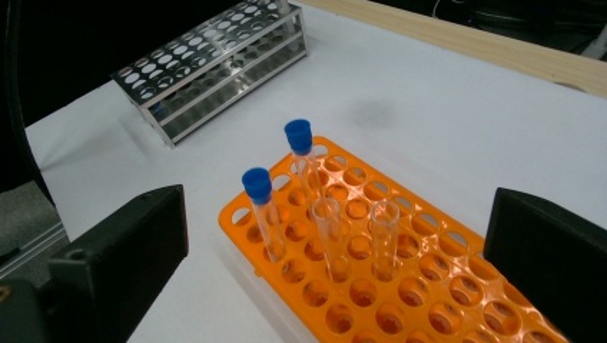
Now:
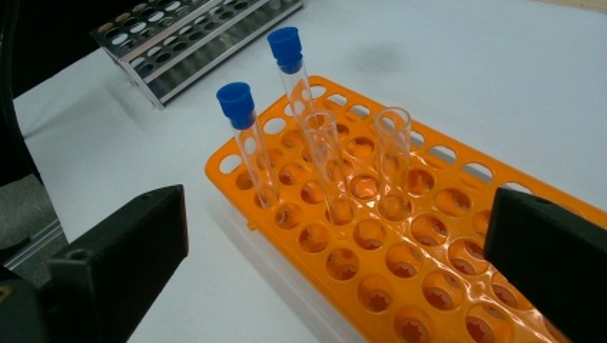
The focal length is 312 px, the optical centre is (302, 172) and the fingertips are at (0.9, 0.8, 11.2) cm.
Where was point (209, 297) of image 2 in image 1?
[217, 336]
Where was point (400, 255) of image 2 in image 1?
[388, 311]
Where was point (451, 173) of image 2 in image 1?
[433, 241]
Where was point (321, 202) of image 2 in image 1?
[322, 259]
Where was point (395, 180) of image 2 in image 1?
[386, 252]
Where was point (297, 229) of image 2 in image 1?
[300, 284]
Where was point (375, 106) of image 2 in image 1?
[371, 171]
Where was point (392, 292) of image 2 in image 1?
[381, 342]
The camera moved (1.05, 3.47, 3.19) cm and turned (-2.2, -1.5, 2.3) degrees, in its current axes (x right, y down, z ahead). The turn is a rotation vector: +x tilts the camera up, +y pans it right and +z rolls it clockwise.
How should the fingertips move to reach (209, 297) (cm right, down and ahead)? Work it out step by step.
Same point in image 1: (217, 336)
Lens distortion: small
Without the rotation = (217, 336) rotated by (2.2, 1.5, -2.3) degrees = (233, 323)
Parallax in y = 323 - 297 = 26 px
Pixels from centre = 323 - 172 = 151 px
Depth = (focal length × move down - pixels from centre × move ahead) / parallax = (312 × 3.47 - 151 × 3.19) / 26 = (1082.64 - 481.69) / 26 = 600.95 / 26 = 23.1 cm
Right of the camera = (x - centre x) × depth / focal length = (209 - 302) × 23.1 / 312 = -6.9 cm
Down from the camera = (y - centre y) × depth / focal length = (297 - 172) × 23.1 / 312 = 9.3 cm
From the fingertips = (right, down, depth) - fingertips = (-6.9, 9.3, 23.1) - (0.9, 0.8, 11.2) = (-7.8, 8.5, 11.9) cm
Is that point where the fingertips would close? no
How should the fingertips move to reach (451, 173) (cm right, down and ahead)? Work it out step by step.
Same point in image 1: (433, 241)
Lens distortion: small
Without the rotation = (433, 241) rotated by (2.2, 1.5, -2.3) degrees = (444, 224)
Parallax in y = 224 - 173 = 51 px
Pixels from centre = 224 - 172 = 52 px
Depth = (focal length × move down - pixels from centre × move ahead) / parallax = (312 × 3.47 - 52 × 3.19) / 51 = (1082.64 - 165.88) / 51 = 916.76 / 51 = 18.0 cm
Right of the camera = (x - centre x) × depth / focal length = (451 - 302) × 18.0 / 312 = 8.6 cm
Down from the camera = (y - centre y) × depth / focal length = (173 - 172) × 18.0 / 312 = 0.1 cm
From the fingertips = (right, down, depth) - fingertips = (8.6, 0.1, 18.0) - (0.9, 0.8, 11.2) = (7.7, -0.7, 6.8) cm
Is that point where the fingertips would close? no
